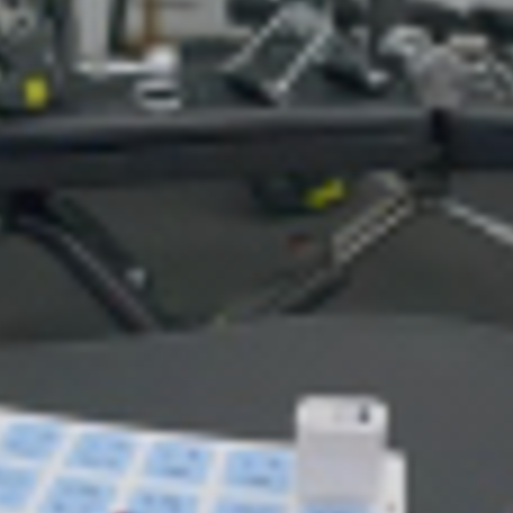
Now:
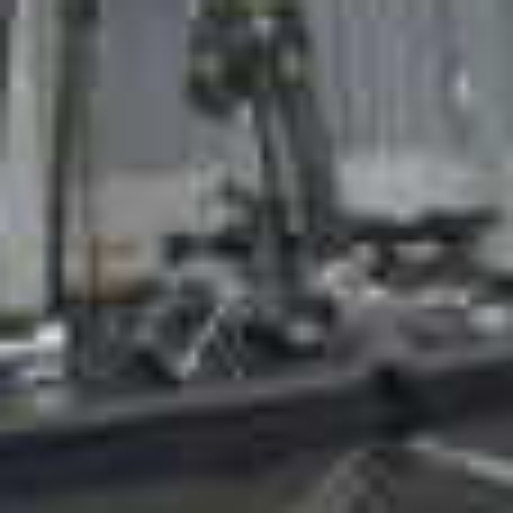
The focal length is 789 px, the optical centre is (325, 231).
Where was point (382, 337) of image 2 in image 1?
[440, 88]
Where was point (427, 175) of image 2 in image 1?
out of view
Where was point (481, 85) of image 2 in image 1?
out of view
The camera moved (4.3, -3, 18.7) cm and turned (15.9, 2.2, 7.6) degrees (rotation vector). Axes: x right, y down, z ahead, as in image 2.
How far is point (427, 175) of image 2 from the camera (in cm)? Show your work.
Same point in image 1: out of view, so can't triangulate
Depth ≈ 470.6 cm
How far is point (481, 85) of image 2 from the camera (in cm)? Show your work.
Same point in image 1: out of view, so can't triangulate
Depth ≈ 457.8 cm
